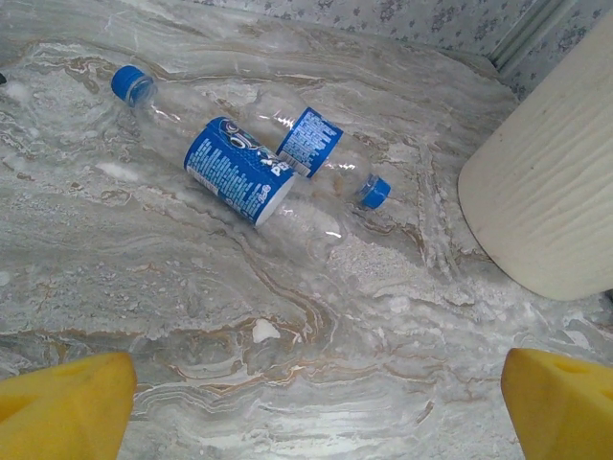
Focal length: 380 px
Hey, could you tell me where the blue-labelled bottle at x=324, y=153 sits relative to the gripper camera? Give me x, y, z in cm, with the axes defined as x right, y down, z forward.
[1.2, -7.0, 34.3]
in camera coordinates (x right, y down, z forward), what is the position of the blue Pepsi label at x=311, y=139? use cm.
[0.0, -8.3, 34.1]
